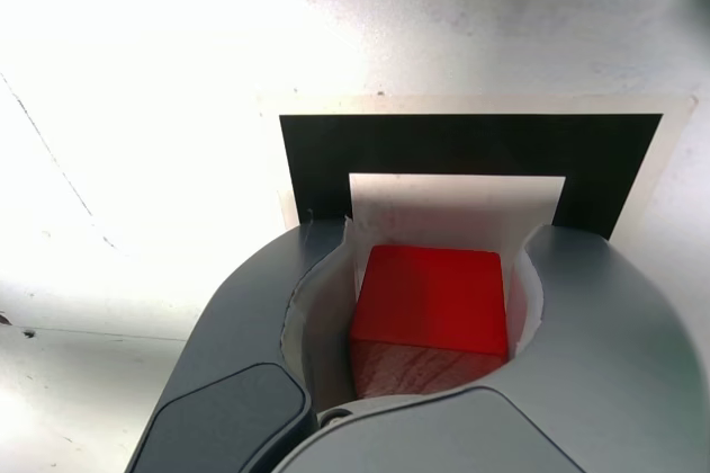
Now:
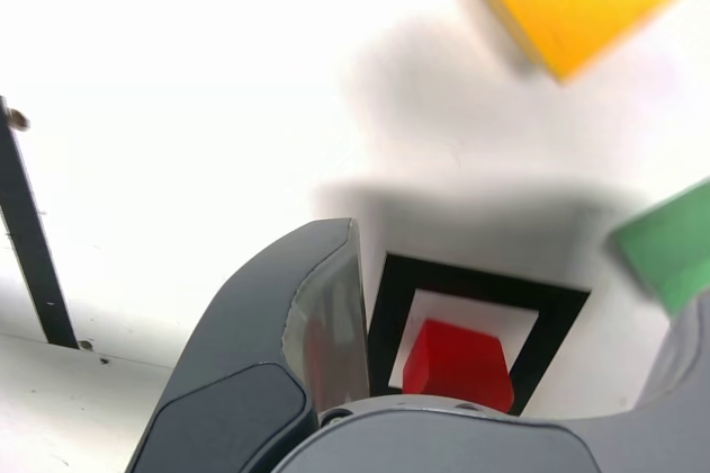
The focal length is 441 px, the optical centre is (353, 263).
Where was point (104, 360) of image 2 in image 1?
[28, 334]
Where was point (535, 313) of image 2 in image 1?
[558, 179]
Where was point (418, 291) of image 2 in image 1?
[353, 175]
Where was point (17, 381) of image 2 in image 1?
out of view
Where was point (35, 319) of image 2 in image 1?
out of view
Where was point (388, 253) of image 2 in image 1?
[286, 119]
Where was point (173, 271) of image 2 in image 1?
[27, 210]
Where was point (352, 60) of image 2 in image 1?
out of view
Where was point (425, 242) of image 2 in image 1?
[337, 84]
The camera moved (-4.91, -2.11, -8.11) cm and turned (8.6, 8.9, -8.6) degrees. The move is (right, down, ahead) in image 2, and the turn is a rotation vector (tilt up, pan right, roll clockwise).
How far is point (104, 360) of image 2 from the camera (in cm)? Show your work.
Match in image 1: (28, 334)
Lens distortion: small
Without the rotation = (28, 334) rotated by (-8.6, -8.9, 8.6) degrees = (-120, 355)
Parallax in x = -120 - 104 = -224 px
Pixels from centre = -120 - 353 = -473 px
Depth = (focal length · move right - pixels from centre · move ahead) / parallax = (441 · (-4.91) - (-473) · (-8.11)) / (-224) = (-2165.31 - 3836.03) / (-224) = -6001.34 / (-224) = 26.8 cm
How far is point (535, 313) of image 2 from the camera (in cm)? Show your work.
Match in image 1: (558, 179)
Lens distortion: small
Without the rotation = (558, 179) rotated by (-8.6, -8.9, 8.6) degrees = (483, 273)
Parallax in x = 483 - 535 = -52 px
Pixels from centre = 483 - 353 = 130 px
Depth = (focal length · move right - pixels from centre · move ahead) / parallax = (441 · (-4.91) - 130 · (-8.11)) / (-52) = (-2165.31 - (-1054.3)) / (-52) = -1111.01 / (-52) = 21.4 cm
